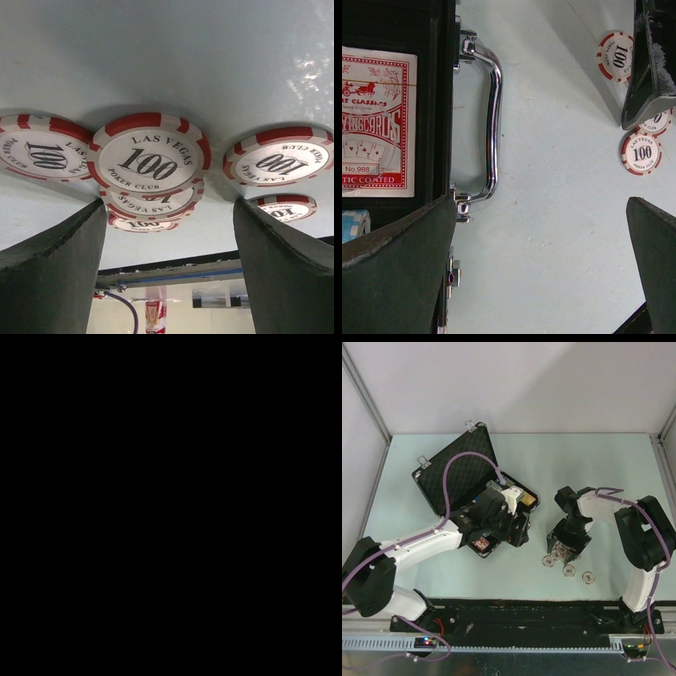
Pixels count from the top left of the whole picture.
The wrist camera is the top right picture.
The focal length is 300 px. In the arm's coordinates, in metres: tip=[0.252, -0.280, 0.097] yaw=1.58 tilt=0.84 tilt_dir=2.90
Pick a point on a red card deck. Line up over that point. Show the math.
Red card deck: pixel (354, 118)
Going straight down, the gripper lands at: (508, 181)
Offset right in the picture: about -0.098 m
Offset up in the picture: about 0.045 m
Picture right, in the arm's axes = (cos(yaw), sin(yaw)) = (cos(1.58), sin(1.58)) = (-0.009, 1.000)
Picture up, in the arm's axes = (-sin(yaw), cos(yaw)) = (-1.000, -0.009)
Move = offset right * picture right + offset up * picture up = -0.098 * (-0.009, 1.000) + 0.045 * (-1.000, -0.009) = (-0.044, -0.098) m
Target = tip + move = (0.252, -0.280) + (-0.044, -0.098) = (0.208, -0.378) m
Distance to move = sqrt((-0.044)^2 + (-0.098)^2) = 0.107 m
Lined up before moving (within 0.02 m)? 0.107 >= 0.02, so no
